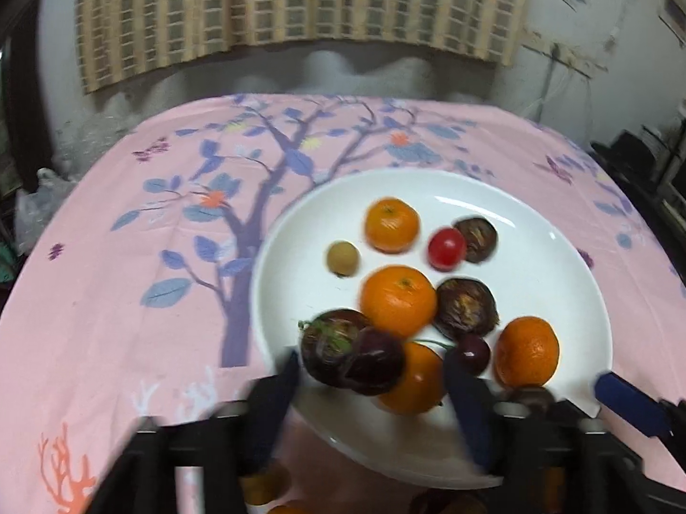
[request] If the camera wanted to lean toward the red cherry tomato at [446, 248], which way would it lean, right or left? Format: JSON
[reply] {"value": "right"}
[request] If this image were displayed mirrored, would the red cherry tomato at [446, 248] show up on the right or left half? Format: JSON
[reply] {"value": "left"}
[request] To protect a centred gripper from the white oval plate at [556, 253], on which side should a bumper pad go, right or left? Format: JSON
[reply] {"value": "right"}
